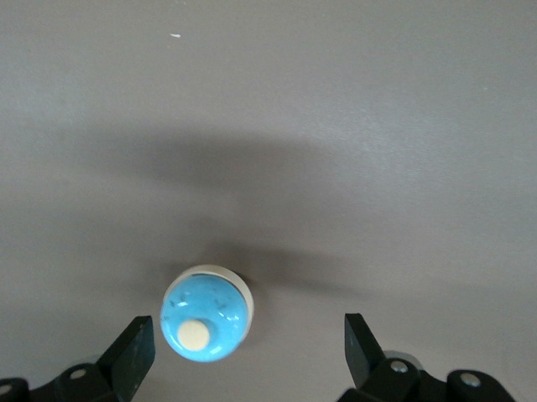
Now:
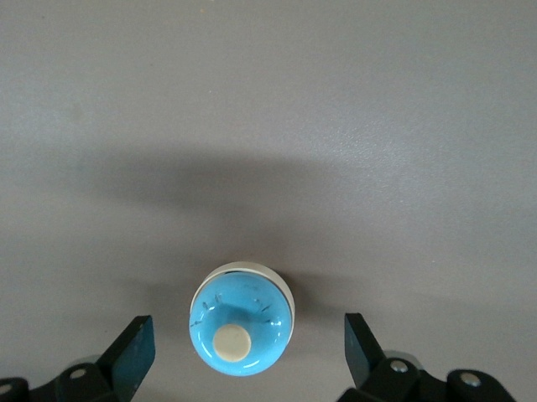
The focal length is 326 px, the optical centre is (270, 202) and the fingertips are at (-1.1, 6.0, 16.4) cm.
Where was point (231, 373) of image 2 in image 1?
[195, 359]
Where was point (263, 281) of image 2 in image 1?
[223, 283]
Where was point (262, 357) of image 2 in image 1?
[220, 346]
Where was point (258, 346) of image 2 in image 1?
[217, 337]
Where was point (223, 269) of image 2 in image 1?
[194, 270]
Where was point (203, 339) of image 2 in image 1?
[171, 332]
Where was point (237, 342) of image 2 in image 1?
[198, 335]
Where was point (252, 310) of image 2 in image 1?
[210, 308]
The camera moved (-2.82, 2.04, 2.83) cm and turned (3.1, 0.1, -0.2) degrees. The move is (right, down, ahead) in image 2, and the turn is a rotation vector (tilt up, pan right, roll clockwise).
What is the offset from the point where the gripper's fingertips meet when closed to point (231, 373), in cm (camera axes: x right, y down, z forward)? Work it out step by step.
Match in image 1: (195, 359)
Lens distortion: small
With the camera's turn undone = (195, 359) rotated by (-3.1, -0.1, 0.2) degrees = (192, 381)
Parallax in x = 192 - 231 = -39 px
Pixels from centre = 192 - 270 = -78 px
Depth = (focal length * move right - pixels from centre * move ahead) / parallax = (326 * (-2.82) - (-78) * 2.83) / (-39) = (-919.32 - (-220.74)) / (-39) = -698.58 / (-39) = 17.9 cm
Right of the camera = (x - centre x) * depth / focal length = (231 - 270) * 17.9 / 326 = -2.1 cm
Down from the camera = (y - centre y) * depth / focal length = (373 - 202) * 17.9 / 326 = 9.4 cm
From the fingertips = (right, down, depth) - fingertips = (-2.1, 9.4, 17.9) - (-1.1, 6.0, 16.4) = (-1.0, 3.4, 1.5) cm
Between the fingers? no
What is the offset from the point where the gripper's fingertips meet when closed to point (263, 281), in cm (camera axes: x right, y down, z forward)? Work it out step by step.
Match in image 1: (223, 283)
Lens distortion: small
With the camera's turn undone = (223, 283) rotated by (-3.1, -0.1, 0.2) degrees = (221, 302)
Parallax in x = 221 - 263 = -42 px
Pixels from centre = 221 - 270 = -49 px
Depth = (focal length * move right - pixels from centre * move ahead) / parallax = (326 * (-2.82) - (-49) * 2.83) / (-42) = (-919.32 - (-138.67)) / (-42) = -780.65 / (-42) = 18.6 cm
Right of the camera = (x - centre x) * depth / focal length = (263 - 270) * 18.6 / 326 = -0.4 cm
Down from the camera = (y - centre y) * depth / focal length = (281 - 202) * 18.6 / 326 = 4.5 cm
From the fingertips = (right, down, depth) - fingertips = (-0.4, 4.5, 18.6) - (-1.1, 6.0, 16.4) = (0.7, -1.5, 2.2) cm
Between the fingers? no
